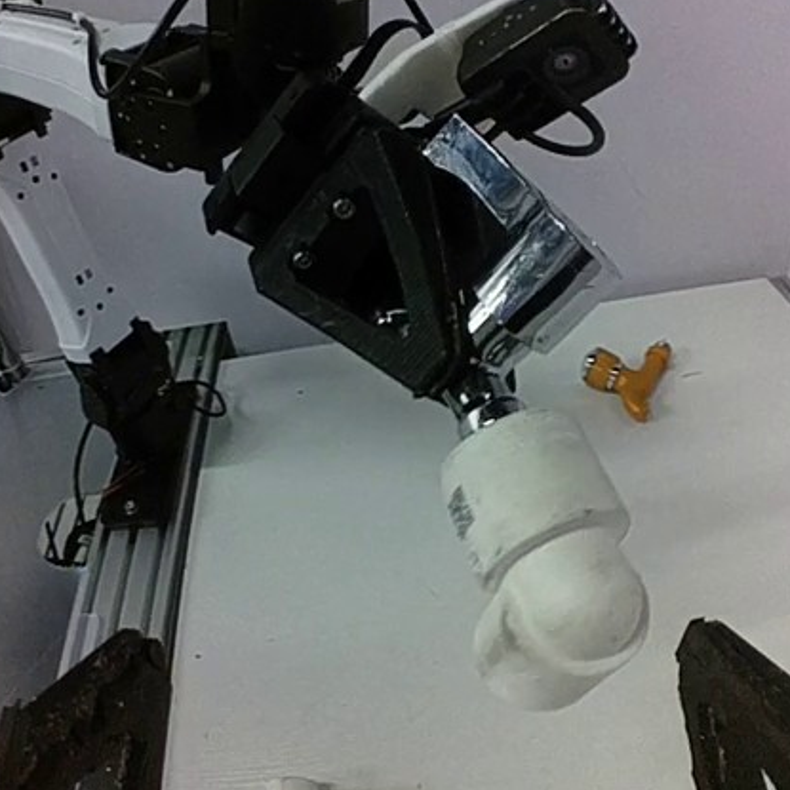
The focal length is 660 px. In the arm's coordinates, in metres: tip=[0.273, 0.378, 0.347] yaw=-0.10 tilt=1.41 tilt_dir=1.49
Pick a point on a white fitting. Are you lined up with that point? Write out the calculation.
White fitting: pixel (539, 516)
Going straight down, the gripper lands: below the image
Gap right in the image ≈ 0.021 m
Gap up in the image ≈ 0.038 m
Image right, in the arm's axes = (cos(yaw), sin(yaw)) = (cos(-0.10), sin(-0.10)) = (0.995, -0.100)
Image up, in the arm's axes = (-sin(yaw), cos(yaw)) = (0.100, 0.995)
Move = gap right × image right + gap up × image up = 0.021 × (0.995, -0.100) + 0.038 × (0.100, 0.995) = (0.025, 0.036) m
New position = tip + move = (0.273, 0.378) + (0.025, 0.036) = (0.298, 0.414) m
Length of the move = √(0.025² + 0.036²) = 0.044 m
Lined up (within 0.02 m)? 0.044 ≥ 0.02, so no
